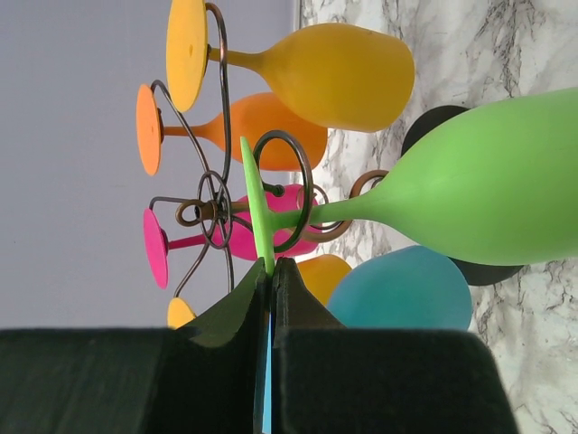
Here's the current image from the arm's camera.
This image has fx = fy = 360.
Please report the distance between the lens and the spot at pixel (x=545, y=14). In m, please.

0.345 meters

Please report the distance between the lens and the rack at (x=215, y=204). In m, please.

0.251 meters

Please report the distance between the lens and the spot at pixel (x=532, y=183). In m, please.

0.120 meters

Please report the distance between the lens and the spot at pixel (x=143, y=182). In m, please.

0.592 meters

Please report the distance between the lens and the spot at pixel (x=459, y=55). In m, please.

0.418 meters

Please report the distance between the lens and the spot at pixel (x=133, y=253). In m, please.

0.605 meters

